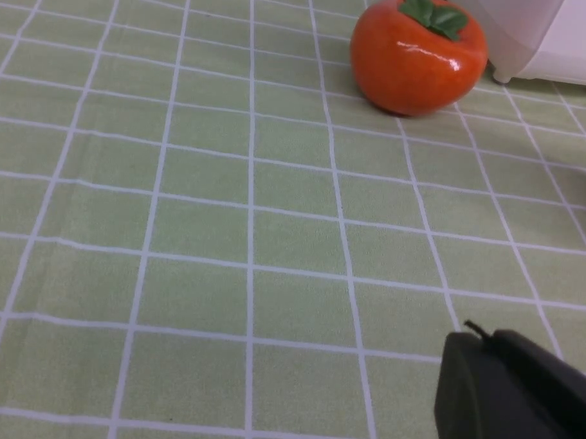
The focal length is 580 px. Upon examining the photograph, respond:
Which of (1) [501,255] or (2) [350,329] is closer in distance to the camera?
(2) [350,329]

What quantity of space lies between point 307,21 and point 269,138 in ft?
0.514

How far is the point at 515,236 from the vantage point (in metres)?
0.331

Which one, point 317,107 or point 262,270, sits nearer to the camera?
point 262,270

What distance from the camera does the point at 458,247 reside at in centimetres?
31.3

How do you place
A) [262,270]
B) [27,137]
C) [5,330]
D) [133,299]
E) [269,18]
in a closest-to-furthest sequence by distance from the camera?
[5,330] → [133,299] → [262,270] → [27,137] → [269,18]

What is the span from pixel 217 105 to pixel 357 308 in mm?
156

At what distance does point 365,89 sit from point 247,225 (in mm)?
142

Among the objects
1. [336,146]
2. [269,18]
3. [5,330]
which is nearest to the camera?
[5,330]

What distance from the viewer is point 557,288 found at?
0.310 m

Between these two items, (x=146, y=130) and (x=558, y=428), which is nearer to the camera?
(x=558, y=428)

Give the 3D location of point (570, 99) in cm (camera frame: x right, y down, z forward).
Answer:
(21.2, -9.2, 46.3)

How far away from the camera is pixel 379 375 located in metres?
0.245

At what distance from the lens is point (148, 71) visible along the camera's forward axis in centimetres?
35.5

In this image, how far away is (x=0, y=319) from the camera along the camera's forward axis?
0.218m

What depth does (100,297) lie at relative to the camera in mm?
236

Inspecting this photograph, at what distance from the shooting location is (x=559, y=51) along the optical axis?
0.411 meters

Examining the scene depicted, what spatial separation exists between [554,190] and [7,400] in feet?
1.061

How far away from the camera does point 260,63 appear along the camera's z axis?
1.291 ft

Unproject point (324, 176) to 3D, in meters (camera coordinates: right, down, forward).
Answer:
(0.018, -0.024, 0.327)

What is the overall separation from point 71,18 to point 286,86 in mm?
148

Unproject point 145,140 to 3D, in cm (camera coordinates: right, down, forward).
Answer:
(-8.0, -4.3, 31.0)

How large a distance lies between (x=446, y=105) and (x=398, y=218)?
0.335ft
